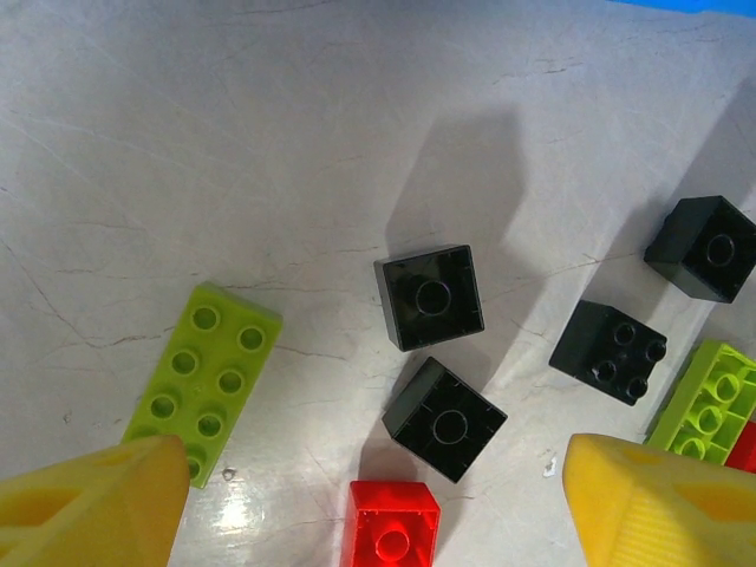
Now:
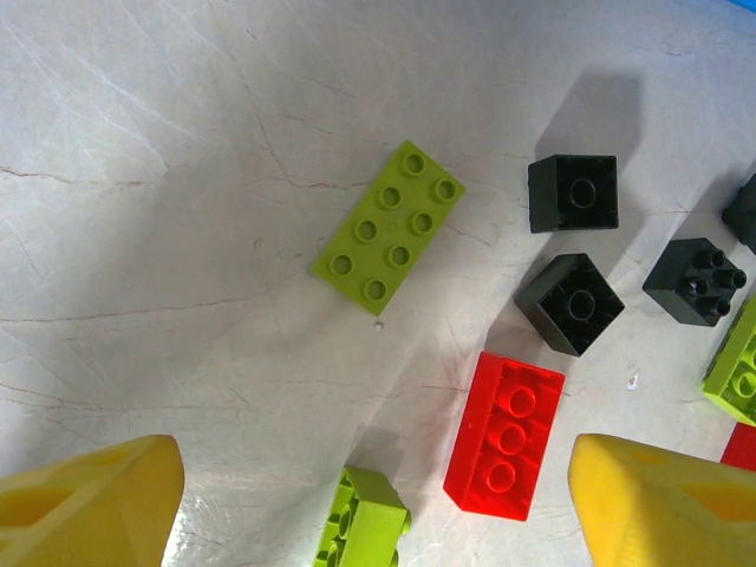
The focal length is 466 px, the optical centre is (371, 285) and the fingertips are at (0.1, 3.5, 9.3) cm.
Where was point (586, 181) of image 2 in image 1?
[435, 282]
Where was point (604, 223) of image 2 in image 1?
[465, 329]
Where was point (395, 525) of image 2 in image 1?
out of view
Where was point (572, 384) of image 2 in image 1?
[474, 486]
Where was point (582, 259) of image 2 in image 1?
[444, 375]
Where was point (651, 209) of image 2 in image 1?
[550, 270]
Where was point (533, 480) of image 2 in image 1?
out of view
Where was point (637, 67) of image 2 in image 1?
[508, 100]
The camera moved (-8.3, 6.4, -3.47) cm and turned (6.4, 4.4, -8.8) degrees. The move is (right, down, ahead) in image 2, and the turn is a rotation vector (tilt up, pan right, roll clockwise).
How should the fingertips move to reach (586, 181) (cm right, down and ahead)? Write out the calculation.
Match in image 1: (435, 282)
Lens distortion: small
Without the rotation = (435, 282) rotated by (-6.4, -4.4, 8.8) degrees = (395, 341)
Shift in x = 395 - 586 = -191 px
Pixels from centre = 395 - 371 = 24 px
Depth = (focal length · move right - pixels from centre · move ahead) / shift = (466 · (-8.3) - 24 · (-3.47)) / (-191) = (-3867.8 - (-83.28)) / (-191) = -3784.52 / (-191) = 19.8 cm
Right of the camera = (x - centre x) · depth / focal length = (586 - 371) · 19.8 / 466 = 9.1 cm
Down from the camera = (y - centre y) · depth / focal length = (181 - 285) · 19.8 / 466 = -4.4 cm
From the fingertips = (right, down, depth) - fingertips = (9.1, -4.4, 19.8) - (0.1, 3.5, 9.3) = (9.0, -7.9, 10.5) cm
Would the fingertips close on that exact spot? no
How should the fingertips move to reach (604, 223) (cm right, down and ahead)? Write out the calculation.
Match in image 1: (465, 329)
Lens distortion: small
Without the rotation = (465, 329) rotated by (-6.4, -4.4, 8.8) degrees = (418, 393)
Shift in x = 418 - 604 = -186 px
Pixels from centre = 418 - 371 = 47 px
Depth = (focal length · move right - pixels from centre · move ahead) / shift = (466 · (-8.3) - 47 · (-3.47)) / (-186) = (-3867.8 - (-163.09)) / (-186) = -3704.71 / (-186) = 19.9 cm
Right of the camera ≈ 10.1 cm
Down from the camera ≈ -2.6 cm
From the fingertips = (right, down, depth) - fingertips = (10.1, -2.6, 19.9) - (0.1, 3.5, 9.3) = (10.0, -6.1, 10.6) cm
Would the fingertips close on that exact spot? no
